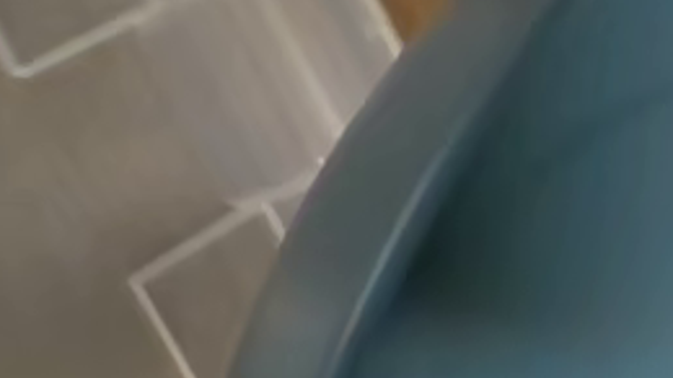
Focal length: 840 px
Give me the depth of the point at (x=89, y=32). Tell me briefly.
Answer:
Somewhere near 371 mm.
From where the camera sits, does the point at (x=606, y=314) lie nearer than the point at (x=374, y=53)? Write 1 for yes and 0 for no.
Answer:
1
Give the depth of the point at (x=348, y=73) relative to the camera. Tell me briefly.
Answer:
438 mm.
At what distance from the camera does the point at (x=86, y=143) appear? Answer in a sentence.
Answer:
The camera is 367 mm from the point at (x=86, y=143).
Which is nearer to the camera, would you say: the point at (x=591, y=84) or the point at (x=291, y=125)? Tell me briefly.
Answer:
Looks like the point at (x=591, y=84).
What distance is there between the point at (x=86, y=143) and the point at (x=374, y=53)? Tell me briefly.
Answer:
Roughly 162 mm in a straight line.
